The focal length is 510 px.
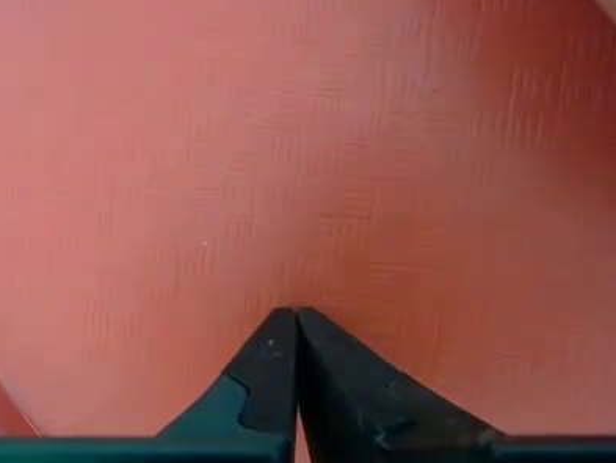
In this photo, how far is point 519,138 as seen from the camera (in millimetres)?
107

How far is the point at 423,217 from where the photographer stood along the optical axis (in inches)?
4.32

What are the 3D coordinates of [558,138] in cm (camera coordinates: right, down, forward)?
(4.9, -1.8, 10.7)

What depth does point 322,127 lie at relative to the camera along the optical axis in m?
0.110

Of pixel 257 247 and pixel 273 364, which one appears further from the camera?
pixel 257 247

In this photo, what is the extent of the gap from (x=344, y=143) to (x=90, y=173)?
0.192 ft

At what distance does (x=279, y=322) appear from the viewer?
0.316 feet

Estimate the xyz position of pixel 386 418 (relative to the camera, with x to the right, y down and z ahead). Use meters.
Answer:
(0.009, 0.023, 0.062)

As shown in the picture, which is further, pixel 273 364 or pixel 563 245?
pixel 563 245

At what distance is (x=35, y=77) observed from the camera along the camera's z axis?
114 mm

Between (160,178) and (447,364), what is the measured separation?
7.5 cm

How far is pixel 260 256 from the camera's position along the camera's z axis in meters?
0.113

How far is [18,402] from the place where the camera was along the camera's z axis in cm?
11.8

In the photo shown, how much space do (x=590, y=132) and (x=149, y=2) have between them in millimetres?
95

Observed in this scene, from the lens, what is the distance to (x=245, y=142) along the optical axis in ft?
0.366

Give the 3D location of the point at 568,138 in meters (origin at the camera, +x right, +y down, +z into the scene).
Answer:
(0.051, -0.018, 0.107)

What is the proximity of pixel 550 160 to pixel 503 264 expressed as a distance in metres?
0.022

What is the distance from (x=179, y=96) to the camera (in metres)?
0.111

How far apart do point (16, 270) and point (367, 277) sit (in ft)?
0.277

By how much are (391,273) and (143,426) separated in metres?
0.068

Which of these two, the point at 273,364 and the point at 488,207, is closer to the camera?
the point at 273,364
